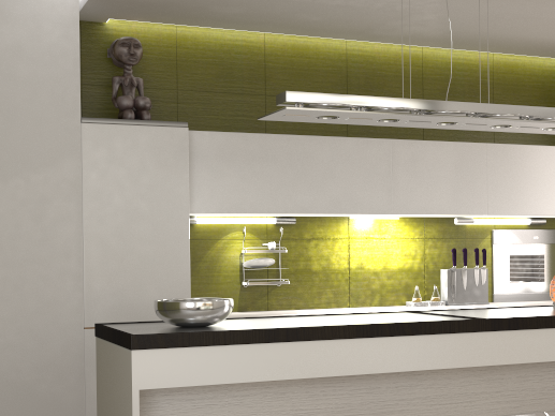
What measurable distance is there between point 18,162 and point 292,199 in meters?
1.46

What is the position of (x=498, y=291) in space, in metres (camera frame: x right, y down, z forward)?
(1.42, 0.53, 6.04)

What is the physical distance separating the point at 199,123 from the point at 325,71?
0.85m

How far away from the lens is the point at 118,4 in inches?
191

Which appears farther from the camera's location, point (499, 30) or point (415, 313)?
point (499, 30)

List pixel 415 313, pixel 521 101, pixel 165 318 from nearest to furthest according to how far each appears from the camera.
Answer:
pixel 165 318 < pixel 415 313 < pixel 521 101

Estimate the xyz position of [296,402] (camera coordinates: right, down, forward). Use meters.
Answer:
(0.08, 0.78, 3.78)

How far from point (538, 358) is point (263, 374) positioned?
1.25 metres

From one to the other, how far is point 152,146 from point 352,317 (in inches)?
55.2

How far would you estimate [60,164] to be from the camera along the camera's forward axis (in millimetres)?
4619

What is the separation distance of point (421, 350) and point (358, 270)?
194cm

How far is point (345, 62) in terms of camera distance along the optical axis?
18.8ft

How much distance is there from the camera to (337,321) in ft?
12.9

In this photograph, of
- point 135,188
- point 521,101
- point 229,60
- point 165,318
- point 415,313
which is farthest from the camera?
point 521,101

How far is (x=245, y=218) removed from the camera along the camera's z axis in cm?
542

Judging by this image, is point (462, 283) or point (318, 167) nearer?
point (318, 167)

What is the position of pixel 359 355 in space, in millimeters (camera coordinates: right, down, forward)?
(317, 573, 3663)

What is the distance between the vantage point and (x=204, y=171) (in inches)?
198

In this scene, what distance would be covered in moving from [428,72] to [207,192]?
177cm

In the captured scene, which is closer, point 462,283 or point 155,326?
point 155,326

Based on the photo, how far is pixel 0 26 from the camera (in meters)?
4.56

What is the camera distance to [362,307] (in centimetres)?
569

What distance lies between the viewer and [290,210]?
5.19 m
